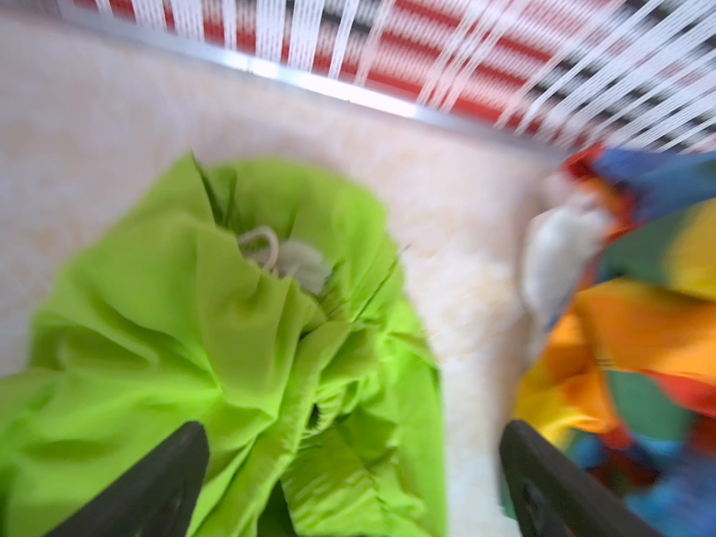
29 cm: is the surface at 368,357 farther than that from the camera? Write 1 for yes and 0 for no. 0
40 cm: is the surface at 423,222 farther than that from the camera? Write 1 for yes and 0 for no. 0
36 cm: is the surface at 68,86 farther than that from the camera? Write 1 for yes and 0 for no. 0
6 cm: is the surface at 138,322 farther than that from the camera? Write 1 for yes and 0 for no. 1
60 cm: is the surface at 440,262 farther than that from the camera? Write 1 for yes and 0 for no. 0
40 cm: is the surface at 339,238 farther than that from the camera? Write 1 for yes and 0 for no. 0
